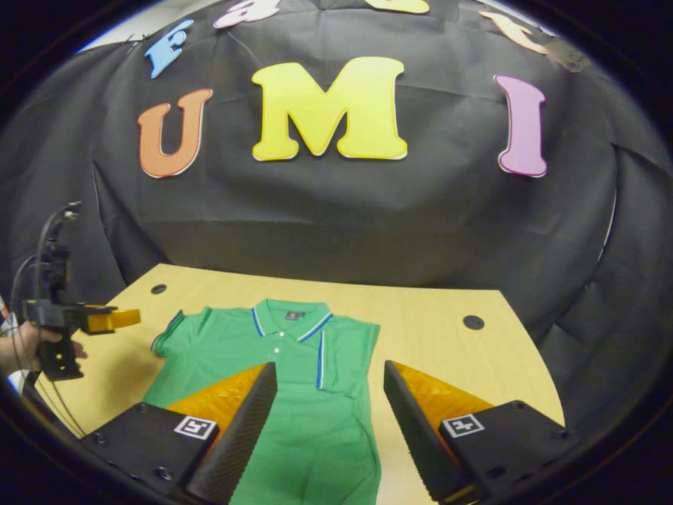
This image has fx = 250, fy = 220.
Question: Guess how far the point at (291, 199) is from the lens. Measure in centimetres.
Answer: 53.3 cm from the camera.

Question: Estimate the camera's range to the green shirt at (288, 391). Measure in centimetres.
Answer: It's about 31.4 cm away.

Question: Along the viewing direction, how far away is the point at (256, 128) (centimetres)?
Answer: Roughly 47.2 cm.

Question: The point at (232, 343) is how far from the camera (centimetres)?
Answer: About 39.9 cm from the camera.

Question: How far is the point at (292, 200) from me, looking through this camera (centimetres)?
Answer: 53.4 cm.

